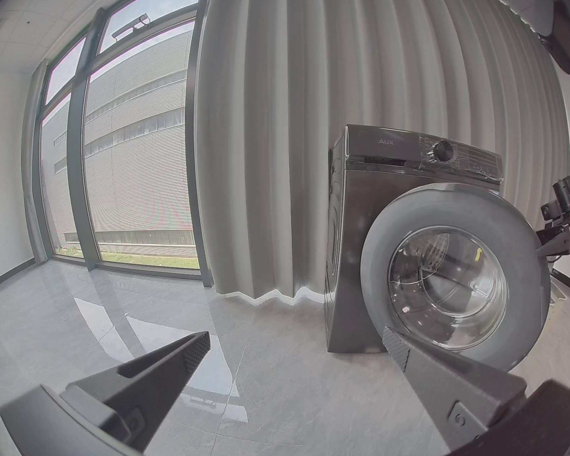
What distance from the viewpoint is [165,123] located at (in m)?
1.053

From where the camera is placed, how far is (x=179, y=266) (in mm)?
1370

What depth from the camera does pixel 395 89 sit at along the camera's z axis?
29.39 inches

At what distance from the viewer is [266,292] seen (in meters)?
1.073

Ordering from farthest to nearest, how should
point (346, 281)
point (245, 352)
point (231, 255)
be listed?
1. point (231, 255)
2. point (245, 352)
3. point (346, 281)

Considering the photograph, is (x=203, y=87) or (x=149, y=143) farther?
(x=149, y=143)

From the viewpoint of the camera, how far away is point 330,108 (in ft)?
2.518

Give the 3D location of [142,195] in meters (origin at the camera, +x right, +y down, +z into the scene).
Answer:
(-1.101, -0.262, 1.217)

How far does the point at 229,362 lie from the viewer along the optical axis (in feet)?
2.057

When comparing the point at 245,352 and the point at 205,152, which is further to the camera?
the point at 205,152

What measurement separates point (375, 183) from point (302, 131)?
1.730 ft

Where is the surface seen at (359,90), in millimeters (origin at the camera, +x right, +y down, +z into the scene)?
(360, -689, 763)

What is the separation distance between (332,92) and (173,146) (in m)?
1.024

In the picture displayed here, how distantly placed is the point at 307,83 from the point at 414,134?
1.979 ft

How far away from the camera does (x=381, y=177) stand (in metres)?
0.463

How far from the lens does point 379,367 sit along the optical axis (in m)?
0.562

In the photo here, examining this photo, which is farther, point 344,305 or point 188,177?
point 188,177

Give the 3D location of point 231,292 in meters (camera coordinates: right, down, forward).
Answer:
(-0.333, 0.394, 1.084)

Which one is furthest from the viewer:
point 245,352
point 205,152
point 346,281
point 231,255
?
point 231,255

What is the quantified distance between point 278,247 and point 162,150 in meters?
1.049

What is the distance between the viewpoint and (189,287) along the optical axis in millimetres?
1174

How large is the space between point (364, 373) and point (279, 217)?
2.618ft

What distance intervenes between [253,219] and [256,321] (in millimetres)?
523
